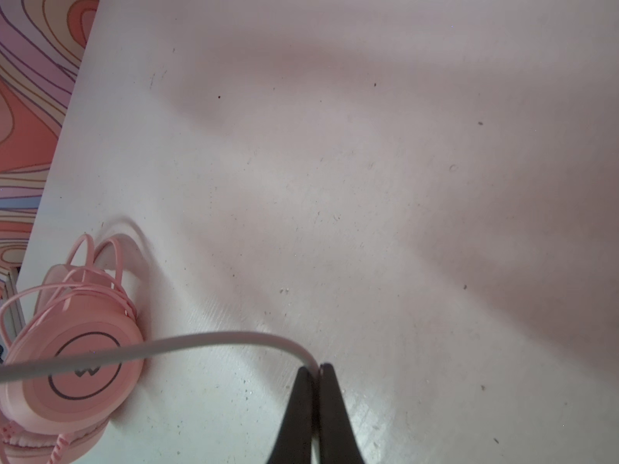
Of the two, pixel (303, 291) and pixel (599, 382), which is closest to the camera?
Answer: Pixel (599, 382)
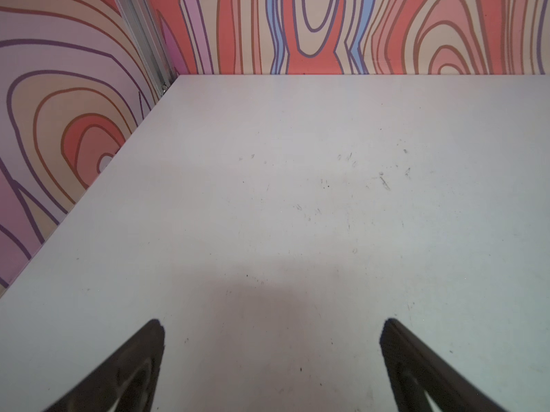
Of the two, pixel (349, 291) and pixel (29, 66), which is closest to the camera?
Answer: Pixel (349, 291)
